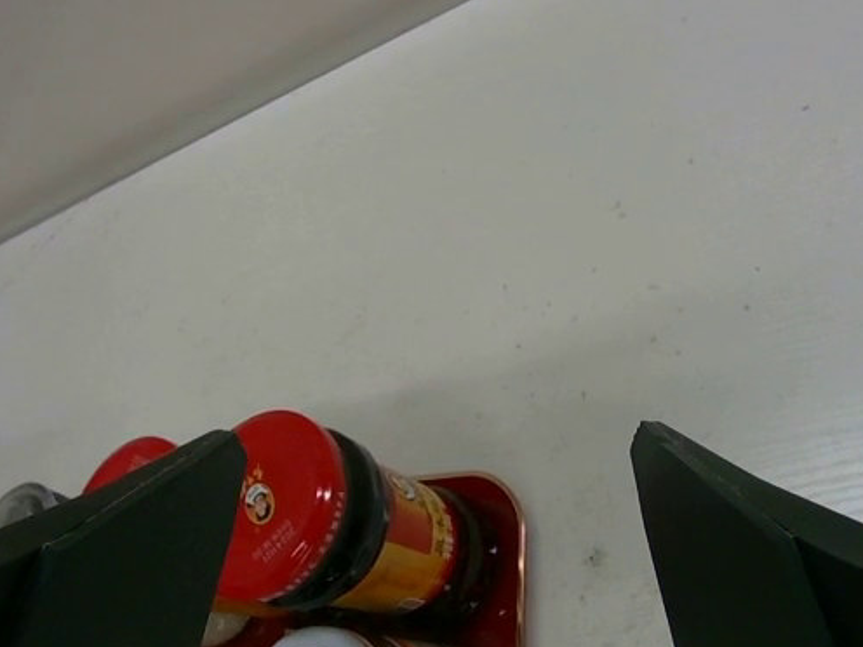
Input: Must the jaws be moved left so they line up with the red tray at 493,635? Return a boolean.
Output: false
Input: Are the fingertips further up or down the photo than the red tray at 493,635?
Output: up
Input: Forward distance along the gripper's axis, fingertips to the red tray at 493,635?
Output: approx. 2.0 cm
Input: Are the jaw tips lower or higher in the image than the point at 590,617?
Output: higher
